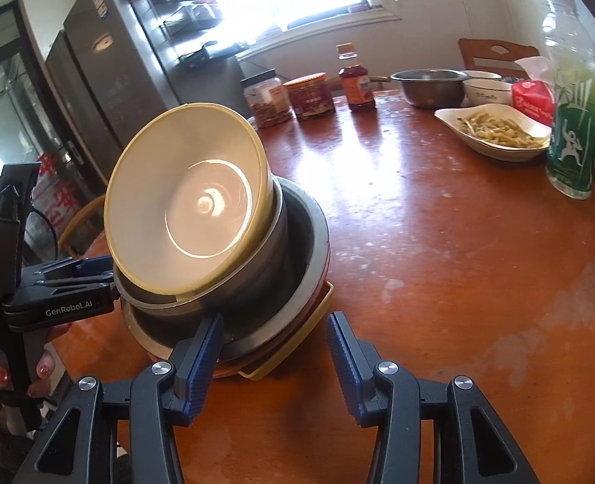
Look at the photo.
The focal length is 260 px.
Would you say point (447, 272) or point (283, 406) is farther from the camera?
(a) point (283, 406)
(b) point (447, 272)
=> (b)
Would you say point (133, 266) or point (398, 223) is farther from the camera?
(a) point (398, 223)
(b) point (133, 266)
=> (a)
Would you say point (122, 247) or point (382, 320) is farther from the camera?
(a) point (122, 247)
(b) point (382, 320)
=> (b)
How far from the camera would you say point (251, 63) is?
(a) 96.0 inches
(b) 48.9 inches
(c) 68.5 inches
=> (b)
